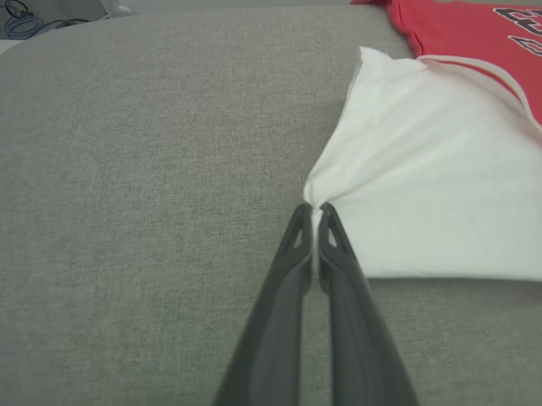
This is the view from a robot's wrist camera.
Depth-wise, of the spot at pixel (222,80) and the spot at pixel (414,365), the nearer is the spot at pixel (414,365).
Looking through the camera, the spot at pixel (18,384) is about 12.7 centimetres away.
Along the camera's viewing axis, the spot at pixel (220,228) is 14.6 centimetres out.
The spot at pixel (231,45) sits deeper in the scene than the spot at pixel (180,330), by 9.0 centimetres.
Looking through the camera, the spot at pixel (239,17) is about 24.1 centimetres away.
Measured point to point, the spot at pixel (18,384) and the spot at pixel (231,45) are 23.8 centimetres apart.
